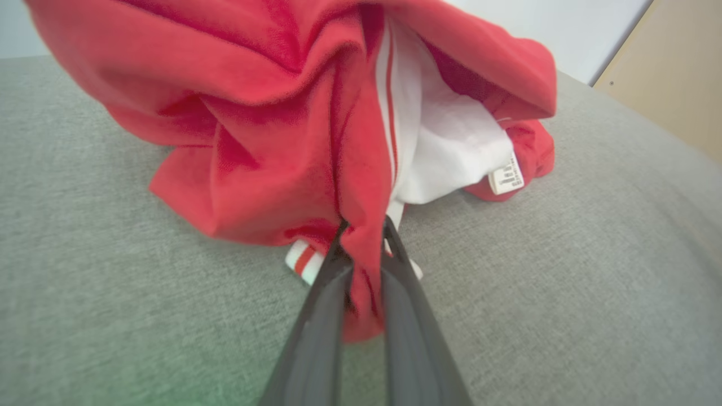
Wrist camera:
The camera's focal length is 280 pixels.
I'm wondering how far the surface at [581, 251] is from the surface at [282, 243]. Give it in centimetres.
15.4 cm.

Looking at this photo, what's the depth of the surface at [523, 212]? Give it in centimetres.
14.9 cm.

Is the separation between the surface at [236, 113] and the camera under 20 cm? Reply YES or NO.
YES.

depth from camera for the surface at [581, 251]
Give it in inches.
5.6 in.

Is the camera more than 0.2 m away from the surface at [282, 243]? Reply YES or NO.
NO.

